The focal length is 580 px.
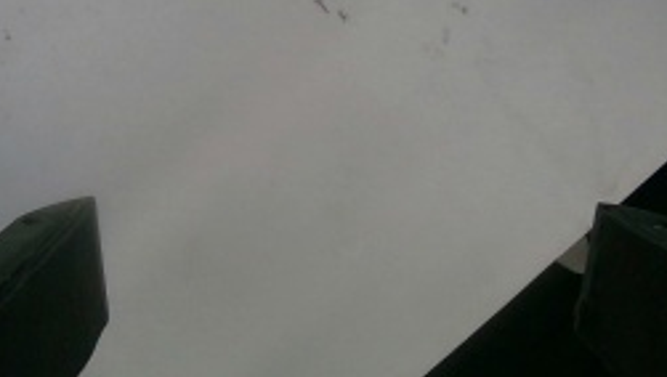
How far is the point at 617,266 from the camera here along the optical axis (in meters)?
0.087

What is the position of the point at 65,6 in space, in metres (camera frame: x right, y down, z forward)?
(-0.104, -0.071, 0.215)

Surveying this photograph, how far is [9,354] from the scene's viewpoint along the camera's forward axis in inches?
2.48

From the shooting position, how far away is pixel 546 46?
262mm

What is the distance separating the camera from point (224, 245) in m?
0.246

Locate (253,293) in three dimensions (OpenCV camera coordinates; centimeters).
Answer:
(-3.6, 4.6, 25.3)

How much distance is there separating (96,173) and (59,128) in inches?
0.91

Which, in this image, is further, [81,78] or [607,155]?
[607,155]

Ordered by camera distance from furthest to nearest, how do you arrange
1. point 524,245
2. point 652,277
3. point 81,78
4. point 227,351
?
point 524,245 → point 227,351 → point 81,78 → point 652,277

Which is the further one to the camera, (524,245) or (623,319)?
(524,245)

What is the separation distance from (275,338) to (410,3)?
0.157m

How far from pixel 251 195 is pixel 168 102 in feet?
0.170

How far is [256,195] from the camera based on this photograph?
0.245 metres

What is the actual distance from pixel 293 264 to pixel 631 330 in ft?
0.592

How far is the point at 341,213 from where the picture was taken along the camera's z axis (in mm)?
256

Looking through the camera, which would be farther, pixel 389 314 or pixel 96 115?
pixel 389 314

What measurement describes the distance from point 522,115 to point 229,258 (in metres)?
0.145

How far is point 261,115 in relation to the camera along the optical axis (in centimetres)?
23.9

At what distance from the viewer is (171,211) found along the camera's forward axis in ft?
0.783

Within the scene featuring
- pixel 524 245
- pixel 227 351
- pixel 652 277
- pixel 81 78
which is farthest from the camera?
pixel 524 245

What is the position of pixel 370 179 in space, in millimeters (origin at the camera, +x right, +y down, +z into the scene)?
(16, -4, 255)

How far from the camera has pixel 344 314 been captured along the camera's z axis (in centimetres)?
26.5

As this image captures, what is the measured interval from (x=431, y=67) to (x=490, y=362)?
0.236 m
